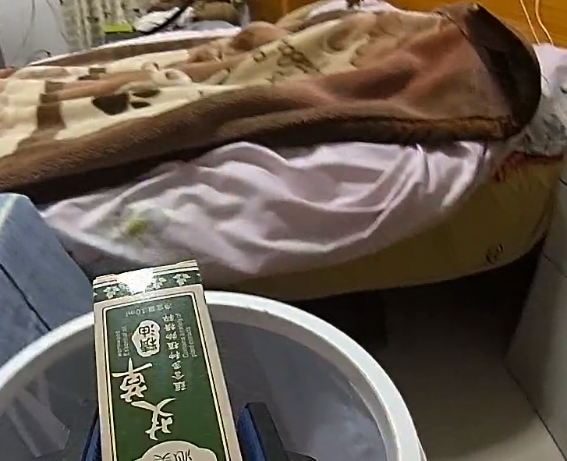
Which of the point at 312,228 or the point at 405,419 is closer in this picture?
the point at 405,419

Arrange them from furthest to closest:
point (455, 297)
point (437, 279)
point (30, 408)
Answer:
point (455, 297), point (437, 279), point (30, 408)

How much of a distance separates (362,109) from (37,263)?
1.607 ft

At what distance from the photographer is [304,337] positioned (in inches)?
10.65

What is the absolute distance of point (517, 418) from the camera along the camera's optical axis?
778 millimetres

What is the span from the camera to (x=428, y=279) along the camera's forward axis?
73.7cm

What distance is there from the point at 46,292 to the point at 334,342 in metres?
0.316

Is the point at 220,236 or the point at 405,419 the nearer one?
the point at 405,419

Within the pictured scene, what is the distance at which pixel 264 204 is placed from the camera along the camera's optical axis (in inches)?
23.50

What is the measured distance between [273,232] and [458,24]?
0.507 m

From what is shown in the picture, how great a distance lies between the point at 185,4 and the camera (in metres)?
2.308

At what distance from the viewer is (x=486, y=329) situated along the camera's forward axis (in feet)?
3.191

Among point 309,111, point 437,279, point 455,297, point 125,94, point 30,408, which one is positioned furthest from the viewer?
point 455,297

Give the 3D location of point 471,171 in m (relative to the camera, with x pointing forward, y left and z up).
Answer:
(0.643, -0.269, 0.087)

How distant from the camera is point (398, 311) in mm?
1021

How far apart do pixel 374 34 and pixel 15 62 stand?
2280 millimetres

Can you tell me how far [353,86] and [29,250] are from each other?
0.555 metres

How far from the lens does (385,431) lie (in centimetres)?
21.5

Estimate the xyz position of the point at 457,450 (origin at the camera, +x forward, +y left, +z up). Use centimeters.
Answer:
(73.1, -31.9, -35.6)

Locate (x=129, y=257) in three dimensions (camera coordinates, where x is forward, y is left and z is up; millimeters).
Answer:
(558, 184, -31)

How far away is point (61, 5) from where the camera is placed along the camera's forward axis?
2.254 meters

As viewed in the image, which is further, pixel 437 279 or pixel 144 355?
pixel 437 279

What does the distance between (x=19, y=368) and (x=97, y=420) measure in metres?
0.182
